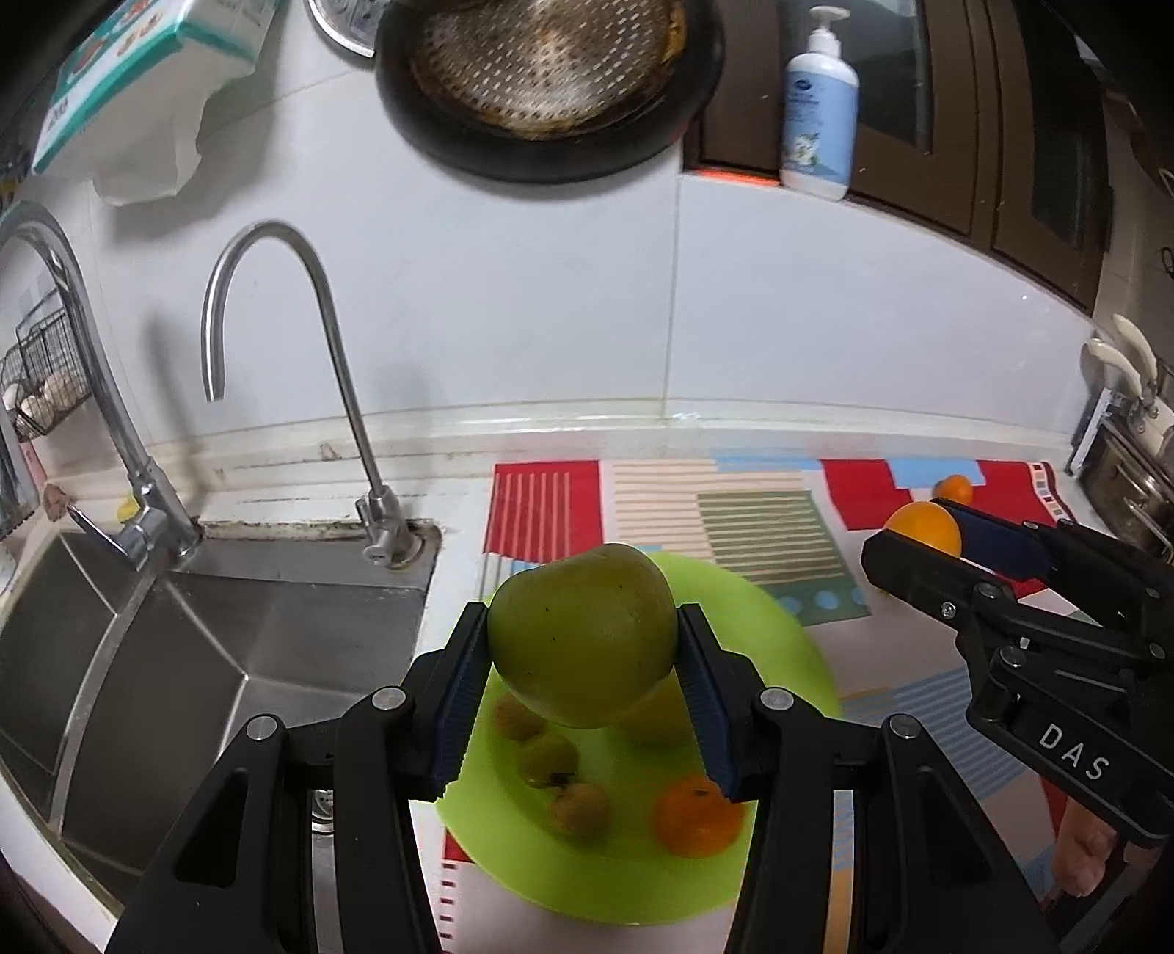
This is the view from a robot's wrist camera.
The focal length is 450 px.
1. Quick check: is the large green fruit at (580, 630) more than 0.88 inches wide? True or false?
True
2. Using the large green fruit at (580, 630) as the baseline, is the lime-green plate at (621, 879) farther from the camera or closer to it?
Farther
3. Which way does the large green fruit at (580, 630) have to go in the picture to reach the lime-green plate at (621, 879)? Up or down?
Down
